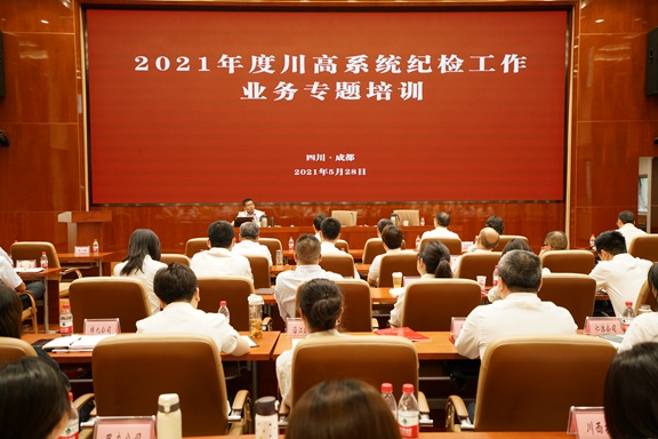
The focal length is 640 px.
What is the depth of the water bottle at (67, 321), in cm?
337.6
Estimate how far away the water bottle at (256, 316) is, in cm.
334.0
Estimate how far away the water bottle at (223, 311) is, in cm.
340.0
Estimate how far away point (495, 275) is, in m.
4.736
